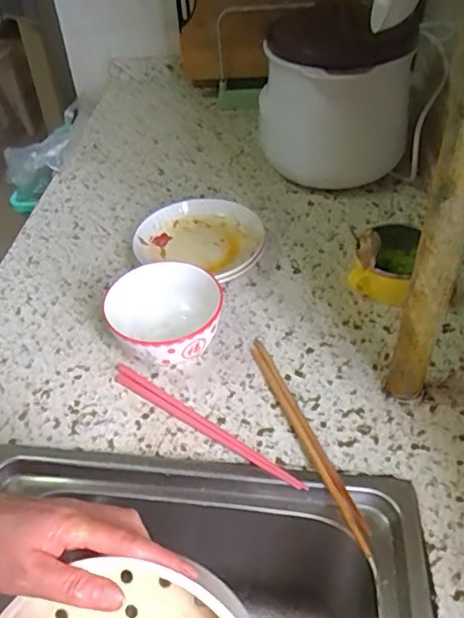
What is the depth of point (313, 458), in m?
0.527
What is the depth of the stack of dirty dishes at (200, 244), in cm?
74.4
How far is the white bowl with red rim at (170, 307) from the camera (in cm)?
61.6
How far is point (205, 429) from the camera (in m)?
0.550
